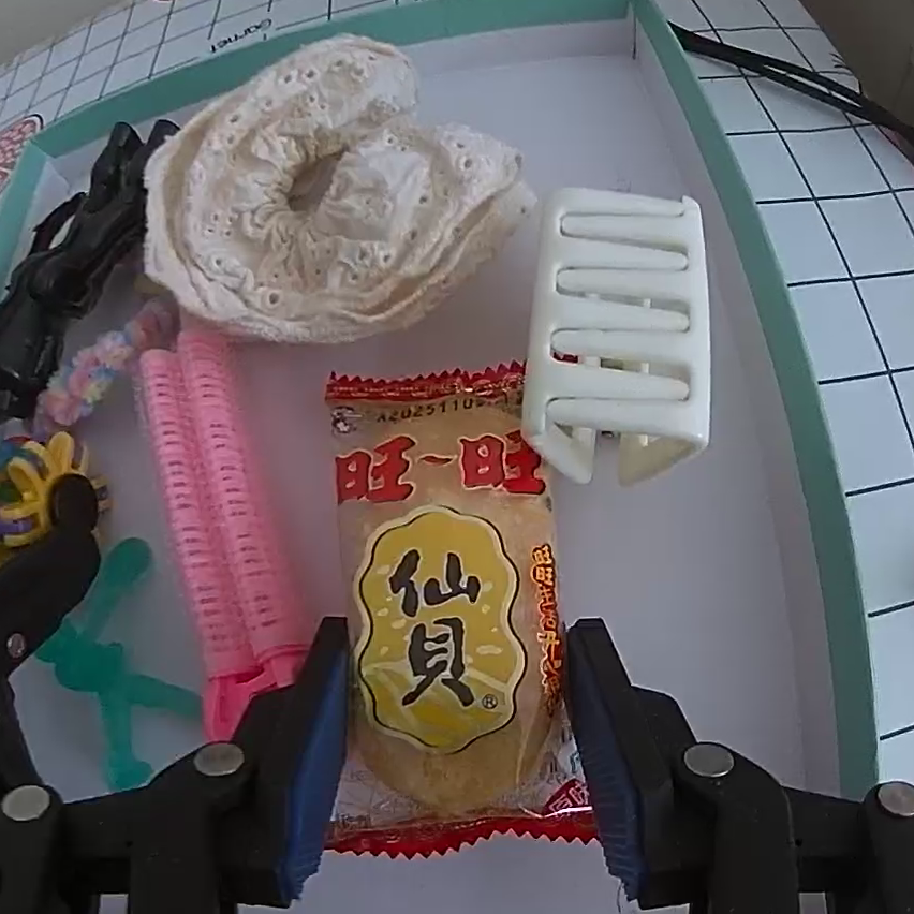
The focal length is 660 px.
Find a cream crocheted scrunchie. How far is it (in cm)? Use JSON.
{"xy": [415, 207], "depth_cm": 12.6}
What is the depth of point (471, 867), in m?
0.124
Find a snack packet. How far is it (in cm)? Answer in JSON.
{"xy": [462, 749], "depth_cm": 10.1}
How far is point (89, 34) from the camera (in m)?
0.272
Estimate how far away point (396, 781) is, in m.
0.101
